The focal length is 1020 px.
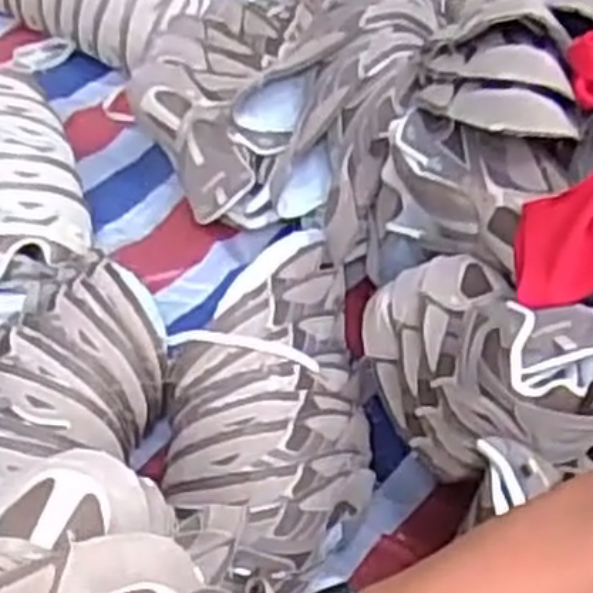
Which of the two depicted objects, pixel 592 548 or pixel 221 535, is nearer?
pixel 592 548

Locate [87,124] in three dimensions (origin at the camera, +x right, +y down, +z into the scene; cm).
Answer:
(-27.3, -22.0, 137.2)

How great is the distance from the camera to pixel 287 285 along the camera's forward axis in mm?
982

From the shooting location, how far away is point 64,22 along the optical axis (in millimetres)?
1422

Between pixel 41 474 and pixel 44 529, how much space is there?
36 mm

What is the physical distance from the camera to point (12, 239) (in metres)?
1.073

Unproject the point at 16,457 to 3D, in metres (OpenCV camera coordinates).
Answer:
(-0.224, 0.129, 0.802)

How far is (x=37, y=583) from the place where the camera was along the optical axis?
542 mm

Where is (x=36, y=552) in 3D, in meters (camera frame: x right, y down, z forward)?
(-0.150, 0.147, 0.571)

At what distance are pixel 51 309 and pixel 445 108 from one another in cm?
39.5

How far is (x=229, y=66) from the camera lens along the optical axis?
121.0 centimetres

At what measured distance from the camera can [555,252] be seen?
2.665 feet

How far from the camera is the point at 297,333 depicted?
950 millimetres

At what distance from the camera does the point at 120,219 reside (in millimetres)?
1250

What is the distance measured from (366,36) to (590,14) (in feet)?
0.770

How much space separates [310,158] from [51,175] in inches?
10.94

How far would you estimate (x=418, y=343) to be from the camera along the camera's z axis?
884 mm

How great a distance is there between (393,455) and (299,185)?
0.327 meters

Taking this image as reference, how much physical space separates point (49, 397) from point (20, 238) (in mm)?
277
